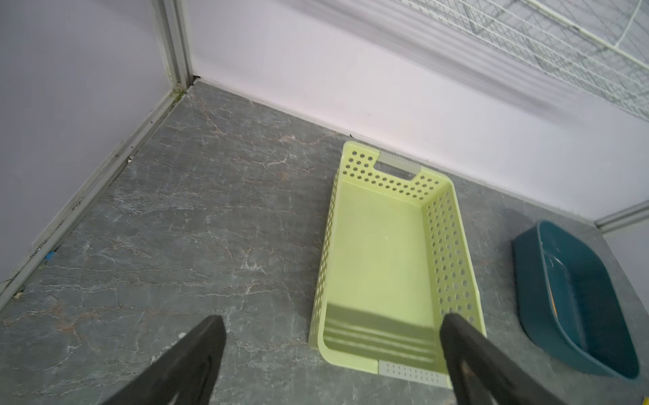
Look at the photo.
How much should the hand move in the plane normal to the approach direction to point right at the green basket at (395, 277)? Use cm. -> Right by 11.3cm, then down by 18.5cm.
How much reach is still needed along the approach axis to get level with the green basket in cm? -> 21.7cm.
